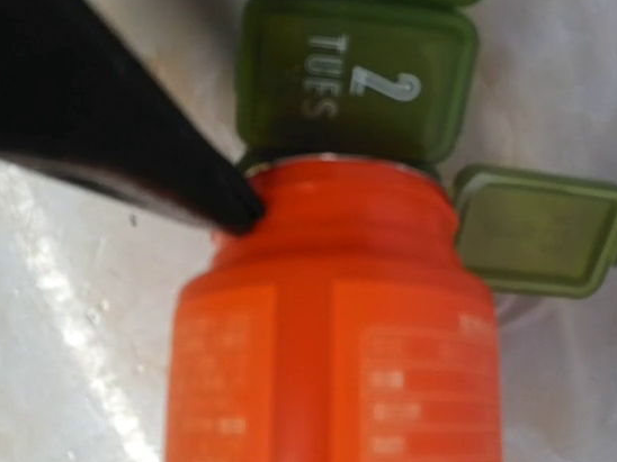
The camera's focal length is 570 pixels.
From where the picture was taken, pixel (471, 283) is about 8 centimeters away.
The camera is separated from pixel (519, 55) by 13 centimeters.
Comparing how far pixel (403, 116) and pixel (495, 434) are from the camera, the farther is pixel (403, 116).
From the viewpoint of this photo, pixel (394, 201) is 8 centimeters away.
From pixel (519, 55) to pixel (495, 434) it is 10 centimeters.
